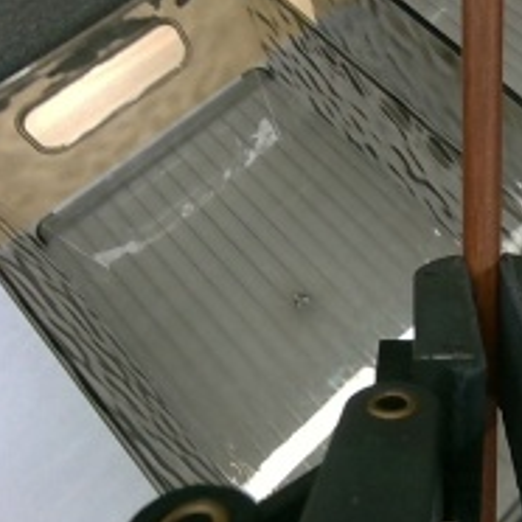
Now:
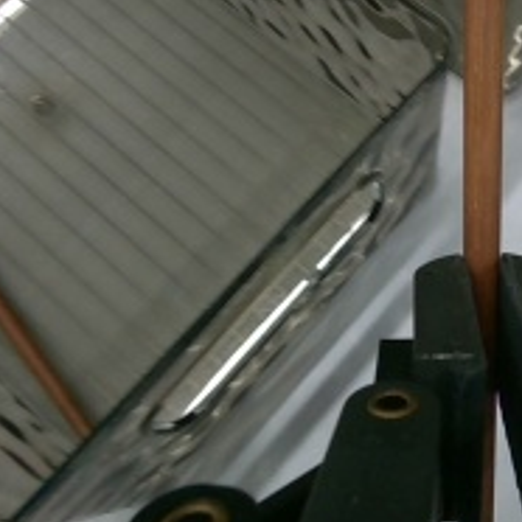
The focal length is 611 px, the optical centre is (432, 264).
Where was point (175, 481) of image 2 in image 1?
out of view
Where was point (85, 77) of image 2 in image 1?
[332, 279]
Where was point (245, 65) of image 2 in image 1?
hidden
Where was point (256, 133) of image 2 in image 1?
hidden
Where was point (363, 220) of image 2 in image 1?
out of view
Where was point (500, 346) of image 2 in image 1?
on the gripper
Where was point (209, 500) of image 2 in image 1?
on the gripper
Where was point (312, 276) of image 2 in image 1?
out of view
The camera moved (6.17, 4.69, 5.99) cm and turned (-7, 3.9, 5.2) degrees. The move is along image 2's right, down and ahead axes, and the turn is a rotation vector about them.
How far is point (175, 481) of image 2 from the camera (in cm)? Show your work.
Match in image 1: out of view, so can't triangulate
Depth: about 19.0 cm
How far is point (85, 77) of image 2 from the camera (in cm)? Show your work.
Match in image 1: (332, 279)
Lens distortion: small
Corrected for the turn = (332, 279) rotated by (7, -3.9, -5.2) degrees = (287, 215)
Shift in x = 287 - 85 = 202 px
Pixels from centre = 287 - 432 = -145 px
Depth = (focal length * move right - pixels from centre * move ahead) / shift = (611 * 6.17 - (-145) * 5.99) / 202 = (3769.87 - (-868.55)) / 202 = 4638.42 / 202 = 23.0 cm
